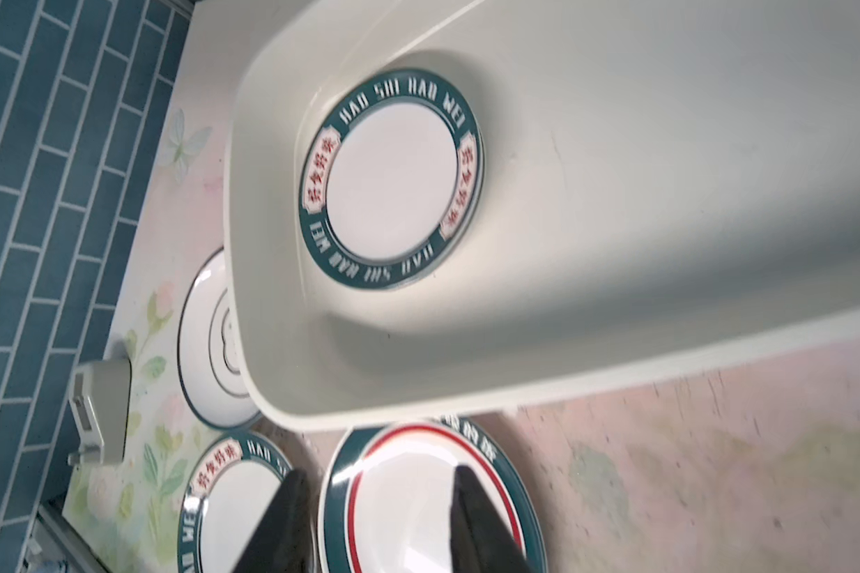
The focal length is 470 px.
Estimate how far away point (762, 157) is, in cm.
28.0
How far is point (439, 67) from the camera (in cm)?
42.2
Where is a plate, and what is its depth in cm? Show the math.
Position in the image: (392, 170)
Endpoints: (349, 285), (434, 73)
Apparent span = √((434 - 349)² + (285 - 73)²) = 228 px
Actual span ≈ 17.9 cm
Depth = focal length × actual span / apparent span = 470 × 17.9 / 228 = 36.9 cm
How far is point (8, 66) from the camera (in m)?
0.584
